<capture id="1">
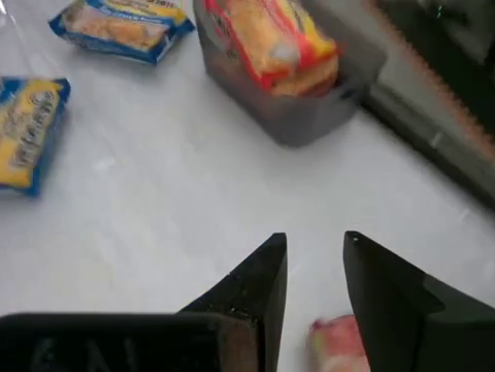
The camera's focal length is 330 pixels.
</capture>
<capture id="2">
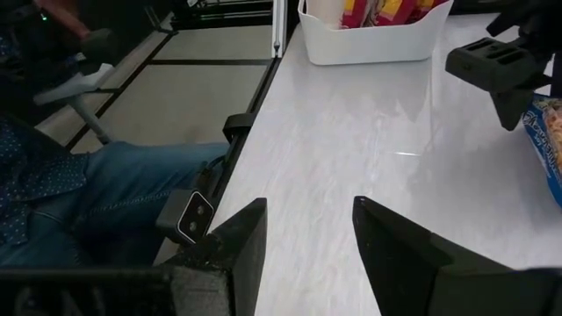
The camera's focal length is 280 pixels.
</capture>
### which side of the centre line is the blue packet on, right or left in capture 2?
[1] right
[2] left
1

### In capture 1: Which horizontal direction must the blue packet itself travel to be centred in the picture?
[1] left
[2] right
2

